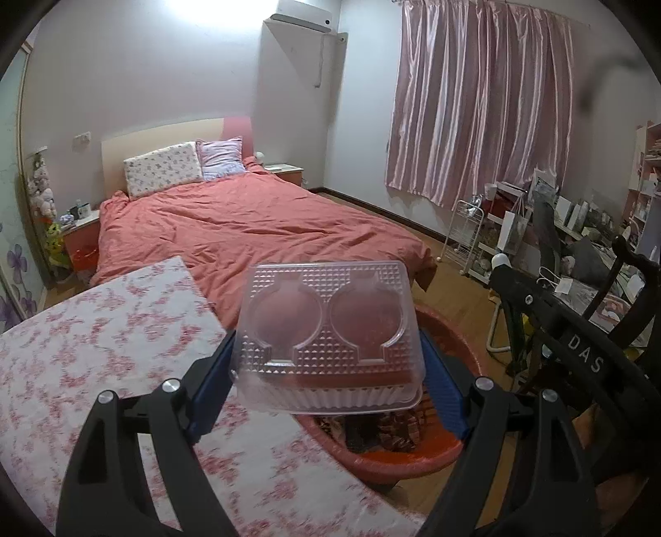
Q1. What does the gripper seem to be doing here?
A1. It seems to be holding a clear plastic container over a round basket, perhaps to drop it in.

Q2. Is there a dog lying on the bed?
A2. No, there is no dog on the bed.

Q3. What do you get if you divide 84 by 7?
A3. It's 12.

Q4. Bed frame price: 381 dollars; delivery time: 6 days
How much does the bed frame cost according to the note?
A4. The bed frame costs 381 dollars.

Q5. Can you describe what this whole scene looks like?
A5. It is a bedroom with a large bed under a coral cover, pink curtains and a cluttered desk area on the right. In the foreground, a black gripper holds a clear plastic container above a reddish round basket, next to a surface covered in a white and pink floral cloth.

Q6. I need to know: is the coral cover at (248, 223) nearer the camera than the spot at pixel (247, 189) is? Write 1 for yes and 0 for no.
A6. 1

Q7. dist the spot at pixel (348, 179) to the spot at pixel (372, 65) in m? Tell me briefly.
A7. Best guess: 1.47 m.

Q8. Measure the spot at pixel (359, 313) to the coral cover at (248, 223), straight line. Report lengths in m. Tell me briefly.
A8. ~1.22 m

